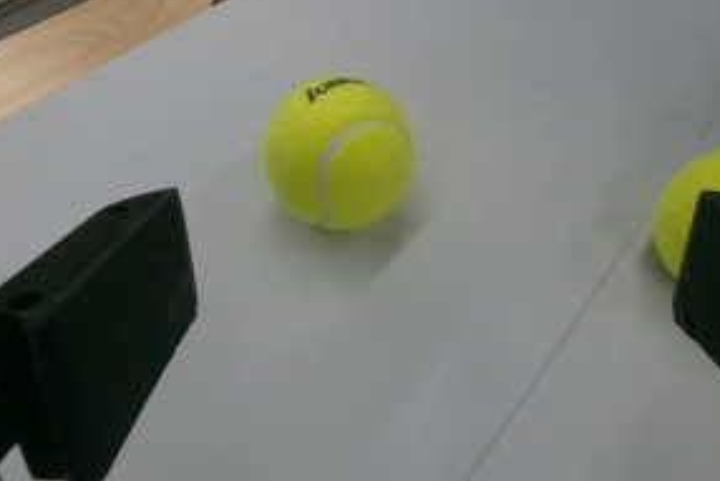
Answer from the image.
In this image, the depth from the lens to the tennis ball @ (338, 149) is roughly 21.4 cm.
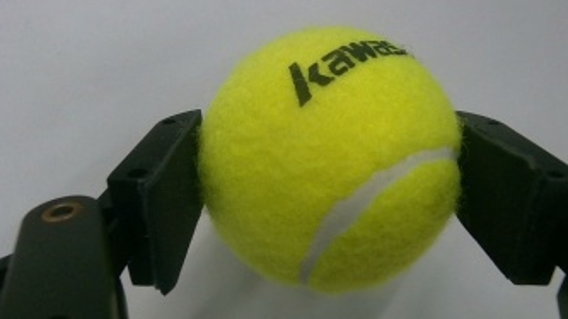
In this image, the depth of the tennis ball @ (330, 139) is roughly 6.1 cm.
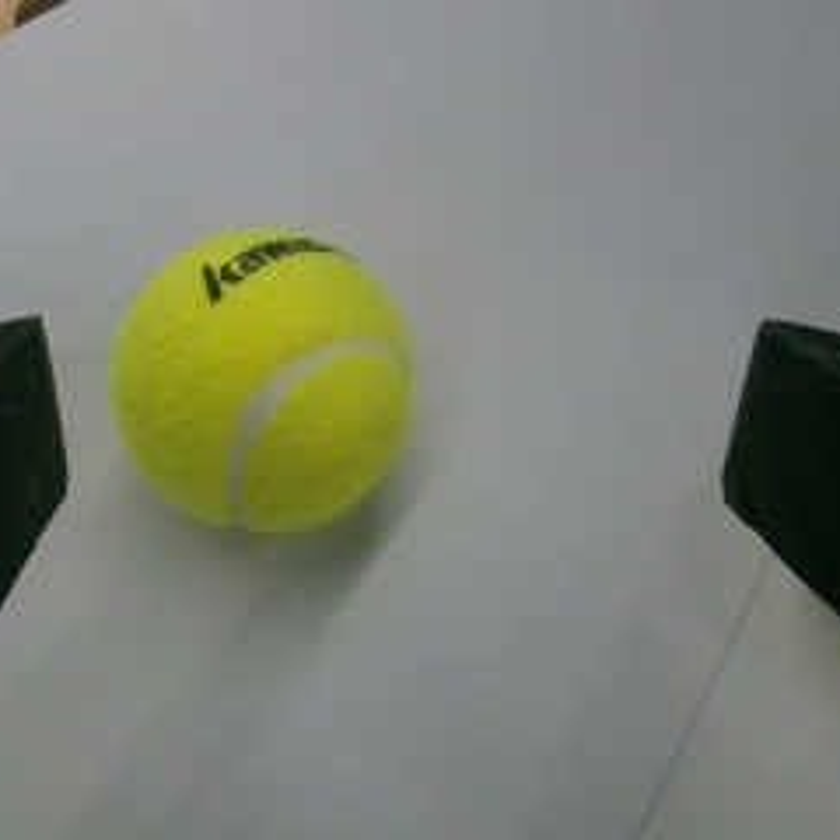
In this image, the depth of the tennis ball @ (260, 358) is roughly 14.1 cm.
